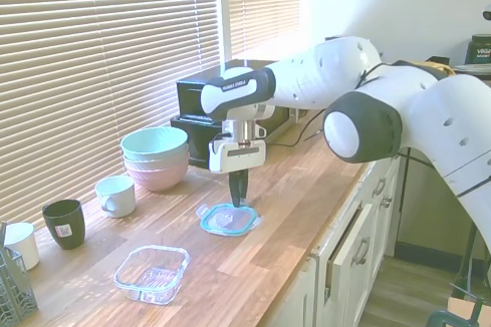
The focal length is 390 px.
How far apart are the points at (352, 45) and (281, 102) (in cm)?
17.1
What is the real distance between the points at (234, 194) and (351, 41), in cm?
52.6
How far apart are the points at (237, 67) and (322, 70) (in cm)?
36.4
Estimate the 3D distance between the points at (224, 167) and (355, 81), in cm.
43.1
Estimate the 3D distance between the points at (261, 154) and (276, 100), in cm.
35.8
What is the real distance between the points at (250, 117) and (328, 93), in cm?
28.1
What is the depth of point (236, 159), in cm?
99.0
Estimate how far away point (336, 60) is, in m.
0.599
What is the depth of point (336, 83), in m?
0.612
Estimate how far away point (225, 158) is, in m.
0.958
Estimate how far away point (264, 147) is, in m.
1.071
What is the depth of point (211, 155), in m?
0.954
